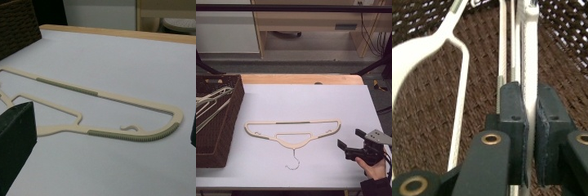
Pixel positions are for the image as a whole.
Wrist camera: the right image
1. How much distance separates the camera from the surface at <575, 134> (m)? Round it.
0.07 m
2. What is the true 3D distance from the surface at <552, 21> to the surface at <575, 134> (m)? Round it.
0.23 m
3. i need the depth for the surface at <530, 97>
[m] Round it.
0.09 m
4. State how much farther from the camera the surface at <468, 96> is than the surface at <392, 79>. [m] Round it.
0.11 m
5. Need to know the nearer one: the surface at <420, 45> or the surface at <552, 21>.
the surface at <420, 45>
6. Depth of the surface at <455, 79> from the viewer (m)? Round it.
0.26 m
